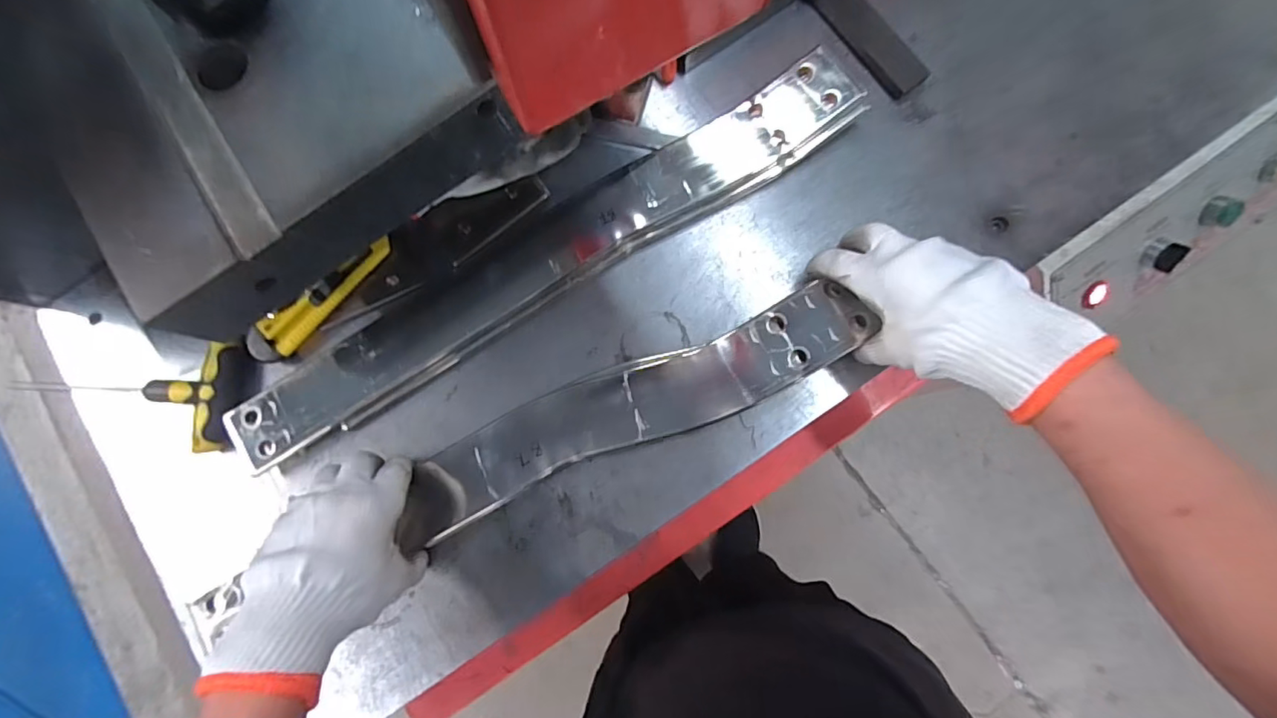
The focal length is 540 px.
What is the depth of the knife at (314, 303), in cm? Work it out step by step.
Edge pixels: (245, 347), (392, 248)
True size parallel to the image plane ≈ 14.9 cm
Size in pixels = √((392 - 245)² + (347 - 248)²) = 177 px
Depth = focal length · true size / size in pixels = 540 · 14.9 / 177 = 45.5 cm
